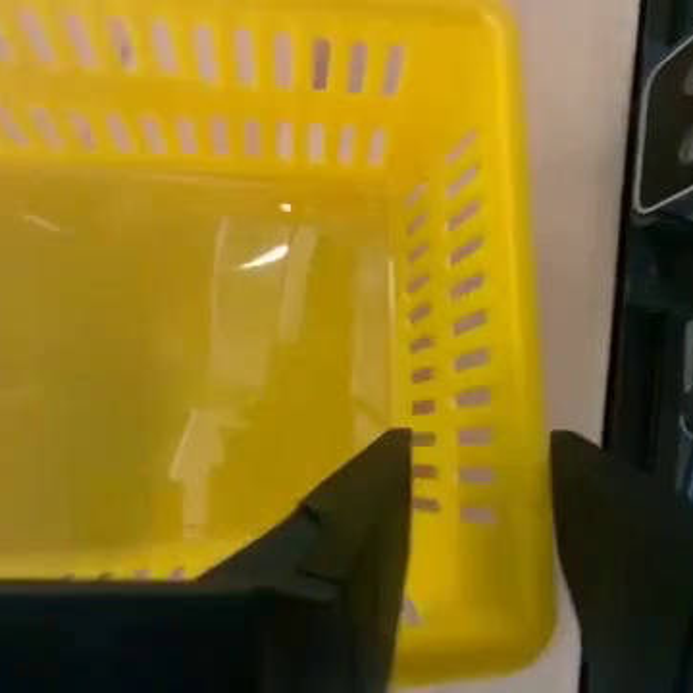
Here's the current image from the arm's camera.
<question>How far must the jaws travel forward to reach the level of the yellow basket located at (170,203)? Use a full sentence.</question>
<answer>The yellow basket located at (170,203) lies ahead of the gripper tips, along the gripper axis, by 5.3 cm.</answer>
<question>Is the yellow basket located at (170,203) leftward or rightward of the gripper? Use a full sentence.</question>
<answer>The lateral correction needed for the yellow basket located at (170,203) is to the left.</answer>
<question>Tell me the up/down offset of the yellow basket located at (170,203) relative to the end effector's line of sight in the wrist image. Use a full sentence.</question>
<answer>The gripper's vertical error to the yellow basket located at (170,203), expressed in its own frame, is 3.8 cm up.</answer>
